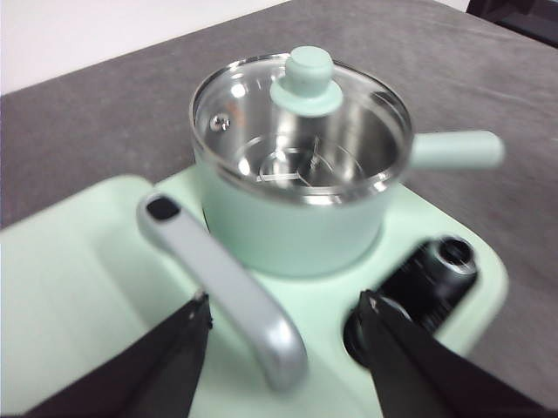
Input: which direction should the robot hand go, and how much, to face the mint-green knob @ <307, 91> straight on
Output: Right: 0.6 inches, then up: 2.1 inches.
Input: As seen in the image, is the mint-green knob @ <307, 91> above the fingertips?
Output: Yes.
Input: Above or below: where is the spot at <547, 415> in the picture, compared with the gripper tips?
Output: Below.
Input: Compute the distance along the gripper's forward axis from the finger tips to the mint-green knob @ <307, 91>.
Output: ~6.0 inches.
